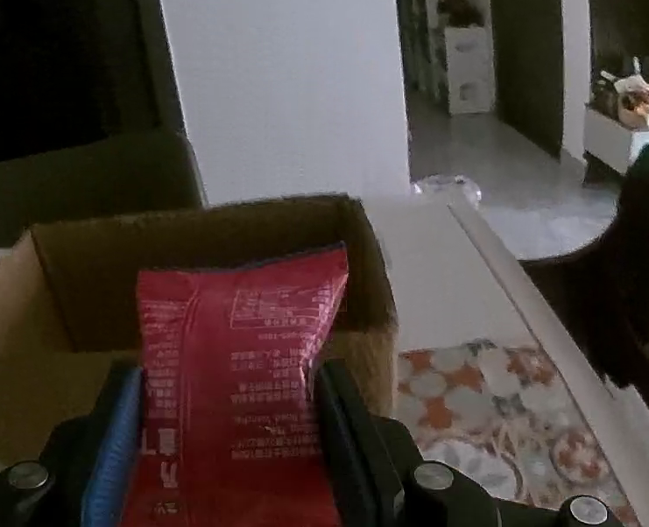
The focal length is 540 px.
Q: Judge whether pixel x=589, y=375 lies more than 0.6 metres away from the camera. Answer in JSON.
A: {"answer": false}
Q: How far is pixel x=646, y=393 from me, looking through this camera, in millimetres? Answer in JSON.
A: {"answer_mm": 509}
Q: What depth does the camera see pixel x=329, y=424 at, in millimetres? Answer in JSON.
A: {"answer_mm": 101}
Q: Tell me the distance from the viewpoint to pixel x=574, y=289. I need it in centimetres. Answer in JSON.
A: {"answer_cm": 58.8}
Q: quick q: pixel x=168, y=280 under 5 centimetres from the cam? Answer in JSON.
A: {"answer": false}
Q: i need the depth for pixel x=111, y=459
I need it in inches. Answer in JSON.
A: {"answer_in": 3.2}
